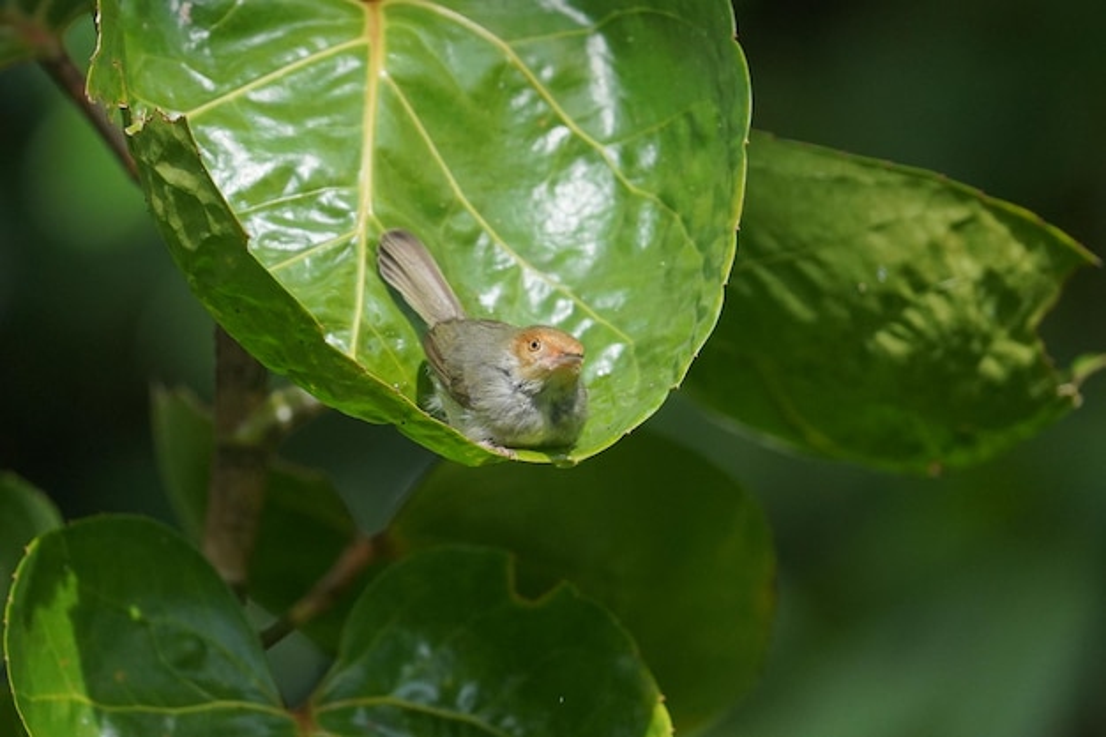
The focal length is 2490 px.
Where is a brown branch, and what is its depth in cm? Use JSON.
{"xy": [235, 465], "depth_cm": 94.3}
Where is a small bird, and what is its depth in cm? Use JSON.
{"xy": [488, 361], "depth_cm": 93.0}
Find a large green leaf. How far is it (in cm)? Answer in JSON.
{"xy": [886, 315], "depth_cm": 94.0}
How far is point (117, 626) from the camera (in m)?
0.863
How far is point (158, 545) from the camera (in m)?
0.880
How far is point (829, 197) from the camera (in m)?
0.923
